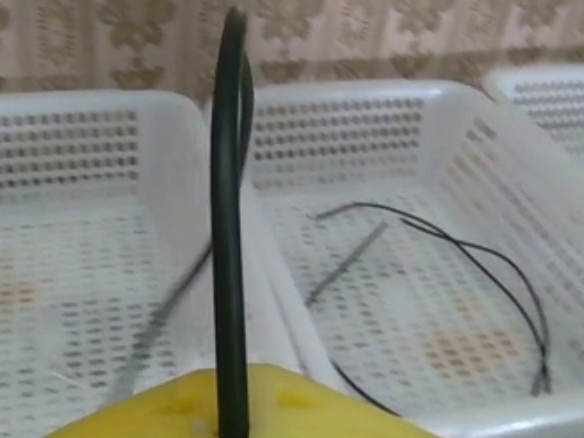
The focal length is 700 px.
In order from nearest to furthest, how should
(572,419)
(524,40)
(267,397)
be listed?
(267,397), (572,419), (524,40)

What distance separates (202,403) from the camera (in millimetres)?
84

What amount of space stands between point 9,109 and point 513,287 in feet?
1.432

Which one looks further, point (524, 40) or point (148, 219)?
point (524, 40)

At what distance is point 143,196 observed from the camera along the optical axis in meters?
0.610

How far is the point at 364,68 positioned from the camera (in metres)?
0.702

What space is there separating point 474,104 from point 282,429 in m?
0.601

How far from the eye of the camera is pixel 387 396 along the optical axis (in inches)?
19.53

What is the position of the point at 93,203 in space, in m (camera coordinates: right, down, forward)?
(-0.175, -0.013, 0.602)

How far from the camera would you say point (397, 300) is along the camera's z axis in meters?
0.571

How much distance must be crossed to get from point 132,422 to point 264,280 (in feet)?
1.137

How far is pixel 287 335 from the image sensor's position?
1.303 feet

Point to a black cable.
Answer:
(230,218)

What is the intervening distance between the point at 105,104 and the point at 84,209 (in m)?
0.098

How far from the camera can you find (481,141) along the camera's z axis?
63.3 cm

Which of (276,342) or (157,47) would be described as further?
(157,47)

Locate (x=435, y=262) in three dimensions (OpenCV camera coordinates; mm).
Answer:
(121, 36, 612)

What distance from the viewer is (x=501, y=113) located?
2.026ft
